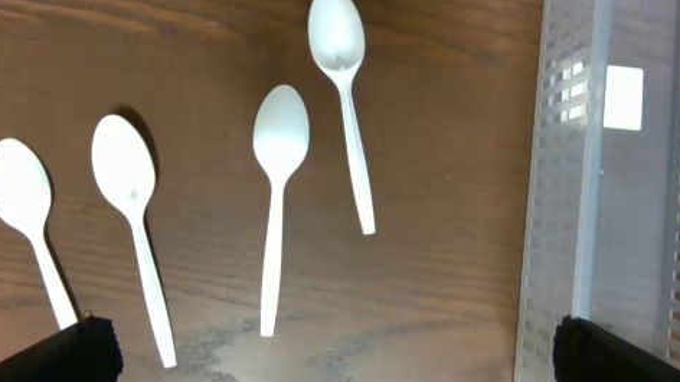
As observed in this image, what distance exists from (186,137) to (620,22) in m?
0.320

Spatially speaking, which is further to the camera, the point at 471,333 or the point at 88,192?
the point at 471,333

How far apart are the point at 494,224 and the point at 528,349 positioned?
0.084 m

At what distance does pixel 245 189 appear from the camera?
0.316 m

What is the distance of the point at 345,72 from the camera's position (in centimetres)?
31.5

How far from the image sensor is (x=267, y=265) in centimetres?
31.7

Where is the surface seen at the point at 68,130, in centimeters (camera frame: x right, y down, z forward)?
(-18.2, -4.1, 30.7)

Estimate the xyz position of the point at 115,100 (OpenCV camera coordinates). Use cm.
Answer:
(-15.1, -6.1, 31.0)

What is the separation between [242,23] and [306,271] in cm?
17.5

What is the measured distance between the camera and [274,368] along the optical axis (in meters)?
0.317

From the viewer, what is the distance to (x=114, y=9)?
31.0 cm

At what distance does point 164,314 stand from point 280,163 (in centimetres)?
12.6

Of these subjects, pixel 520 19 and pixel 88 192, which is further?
pixel 520 19

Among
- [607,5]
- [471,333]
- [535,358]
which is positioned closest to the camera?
[607,5]

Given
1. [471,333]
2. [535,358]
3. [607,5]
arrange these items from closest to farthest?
[607,5]
[535,358]
[471,333]

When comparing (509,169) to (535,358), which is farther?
(509,169)

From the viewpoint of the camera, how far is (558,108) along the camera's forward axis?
0.968 ft

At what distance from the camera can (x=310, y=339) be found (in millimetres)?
319

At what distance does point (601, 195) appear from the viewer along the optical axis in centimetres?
33.5

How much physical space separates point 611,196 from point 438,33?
0.169 m

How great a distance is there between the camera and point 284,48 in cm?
31.9

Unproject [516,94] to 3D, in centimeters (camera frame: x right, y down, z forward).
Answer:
(12.6, -6.9, 33.4)

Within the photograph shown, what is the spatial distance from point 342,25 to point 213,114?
0.105 m
